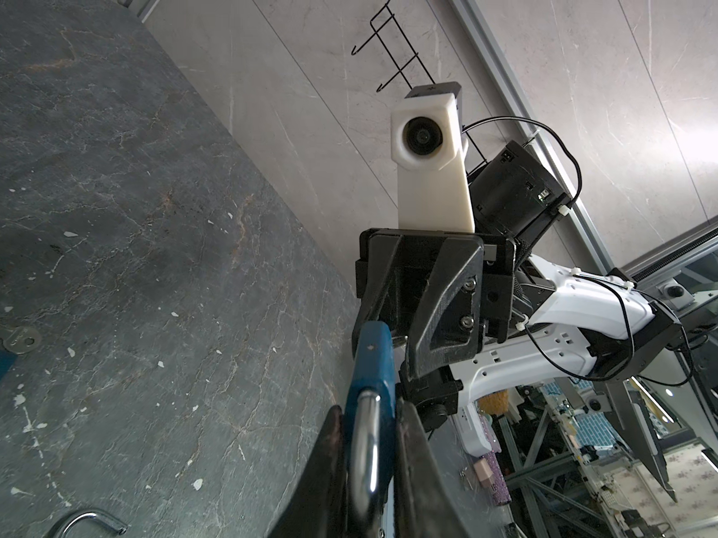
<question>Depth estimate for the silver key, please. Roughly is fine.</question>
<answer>It's 8 inches away.</answer>
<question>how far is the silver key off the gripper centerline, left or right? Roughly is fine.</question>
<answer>My estimate is 9 inches to the left.</answer>
